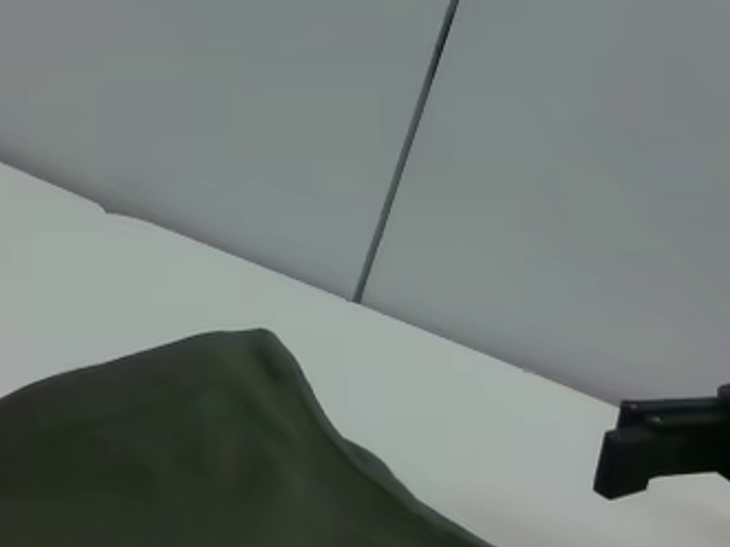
- point 327,100 distance from lens (cm): 90.0
- point 548,56 depth from viewpoint (cm): 85.5
- estimated depth of point 649,415 (cm): 50.3
- depth to point 133,5 (cm): 93.4
- point 166,175 camera depth (cm): 94.4
- lens-to-point 695,1 distance (cm): 82.6
- depth reading for point 12,292 (cm): 68.1
- 3D dist point 649,415 to point 166,175 (cm): 51.8
